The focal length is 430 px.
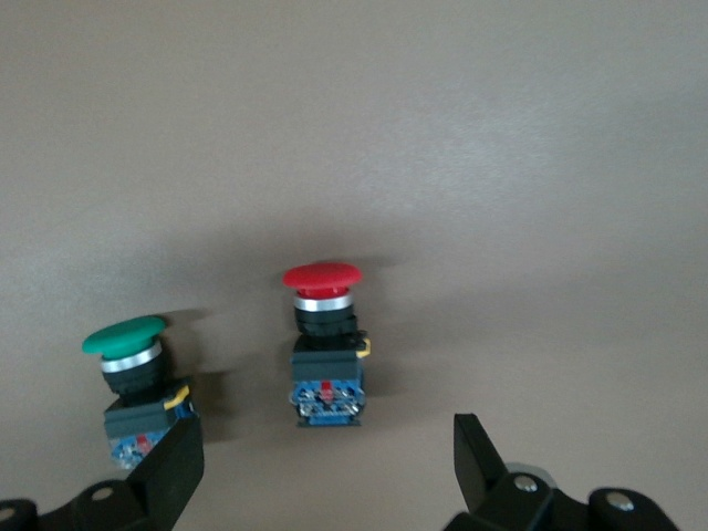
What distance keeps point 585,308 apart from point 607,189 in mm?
63

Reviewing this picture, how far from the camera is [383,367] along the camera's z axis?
236 millimetres

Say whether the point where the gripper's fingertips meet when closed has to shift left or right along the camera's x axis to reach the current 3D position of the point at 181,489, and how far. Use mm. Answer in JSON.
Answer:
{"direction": "left", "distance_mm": 43}

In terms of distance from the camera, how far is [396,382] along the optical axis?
23.6cm

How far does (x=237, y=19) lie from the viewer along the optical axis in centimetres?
21.1

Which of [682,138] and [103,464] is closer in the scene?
[682,138]

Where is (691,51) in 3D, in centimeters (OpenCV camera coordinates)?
(16.4, -10.6, 20.8)

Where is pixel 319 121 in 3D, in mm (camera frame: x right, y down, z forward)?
(-19, -74, 218)

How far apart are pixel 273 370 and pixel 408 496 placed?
0.349 ft

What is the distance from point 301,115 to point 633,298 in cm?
19.9

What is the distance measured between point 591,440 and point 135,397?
24.6 cm

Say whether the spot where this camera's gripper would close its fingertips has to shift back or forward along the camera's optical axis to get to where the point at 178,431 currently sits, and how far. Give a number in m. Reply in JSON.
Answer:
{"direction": "back", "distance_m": 0.029}

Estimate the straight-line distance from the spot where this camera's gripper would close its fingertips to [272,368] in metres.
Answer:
0.083

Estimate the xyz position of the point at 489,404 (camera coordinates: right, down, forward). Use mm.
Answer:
(73, 76, 236)

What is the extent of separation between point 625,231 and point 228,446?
0.246 metres

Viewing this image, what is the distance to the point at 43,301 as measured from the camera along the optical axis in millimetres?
234

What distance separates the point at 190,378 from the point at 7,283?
113 millimetres

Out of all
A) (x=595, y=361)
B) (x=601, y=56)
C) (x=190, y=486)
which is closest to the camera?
(x=190, y=486)

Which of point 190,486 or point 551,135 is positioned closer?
point 190,486

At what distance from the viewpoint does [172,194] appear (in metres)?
0.225

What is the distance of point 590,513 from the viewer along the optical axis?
97mm

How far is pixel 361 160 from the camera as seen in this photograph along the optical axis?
0.721 ft

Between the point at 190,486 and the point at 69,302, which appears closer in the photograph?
the point at 190,486

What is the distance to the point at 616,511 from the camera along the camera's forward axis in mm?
92

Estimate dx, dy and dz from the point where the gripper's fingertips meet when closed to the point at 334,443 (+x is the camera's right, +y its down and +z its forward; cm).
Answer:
(-0.2, 4.0, 7.8)

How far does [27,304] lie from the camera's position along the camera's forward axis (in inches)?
9.24

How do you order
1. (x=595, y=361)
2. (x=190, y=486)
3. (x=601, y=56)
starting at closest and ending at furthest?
(x=190, y=486) < (x=601, y=56) < (x=595, y=361)
